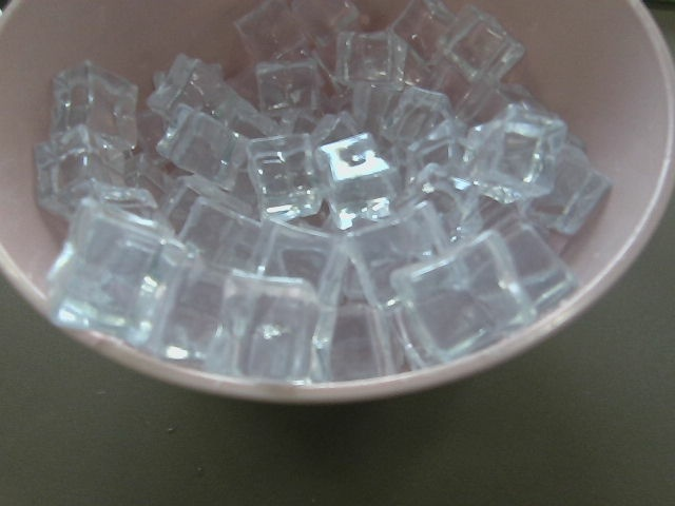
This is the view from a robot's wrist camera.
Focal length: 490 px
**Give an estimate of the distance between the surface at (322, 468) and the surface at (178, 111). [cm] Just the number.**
14.4

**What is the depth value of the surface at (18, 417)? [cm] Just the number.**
19.1

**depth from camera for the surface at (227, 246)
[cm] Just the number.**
15.5

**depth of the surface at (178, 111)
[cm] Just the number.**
18.5

